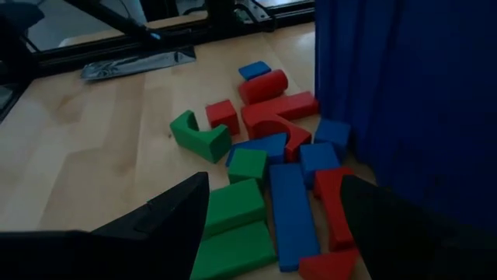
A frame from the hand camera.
Query: Someone says the red block at 220,111 is nearer to the camera than the blue block at 297,243. Are they right?
Result: no
Query: If the small green block at 210,143 tows the blue block at 297,243 behind it, which way is the pair heading in the image, left or right?
Result: left
Query: If you numbered the blue block at 297,243 and the red block at 220,111 from left to right, which would get number 1: the blue block at 297,243 or the red block at 220,111?
Result: the red block
Query: Suppose scene points in front of the lens get negative z values. Which object's z is the maximum of the two, the red block at 220,111 or the blue block at 297,243?
Result: the blue block
